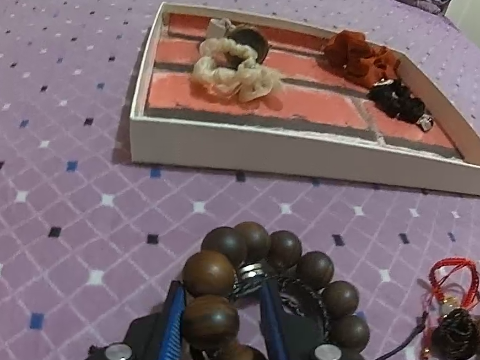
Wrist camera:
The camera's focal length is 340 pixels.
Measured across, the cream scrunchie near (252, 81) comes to 74 millimeters.
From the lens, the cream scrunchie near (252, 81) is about 261 millimeters away.
